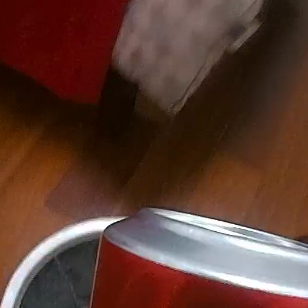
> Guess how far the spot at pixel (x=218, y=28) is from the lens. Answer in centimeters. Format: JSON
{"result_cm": 44.8}
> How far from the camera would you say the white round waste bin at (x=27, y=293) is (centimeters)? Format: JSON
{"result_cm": 32.7}
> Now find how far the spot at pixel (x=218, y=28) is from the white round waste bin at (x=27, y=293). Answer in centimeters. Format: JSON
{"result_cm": 38.5}
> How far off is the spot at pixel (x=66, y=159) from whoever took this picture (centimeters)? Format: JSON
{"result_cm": 68.7}
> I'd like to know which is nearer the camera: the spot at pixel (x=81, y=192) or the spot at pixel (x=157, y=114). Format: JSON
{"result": "spot at pixel (x=81, y=192)"}
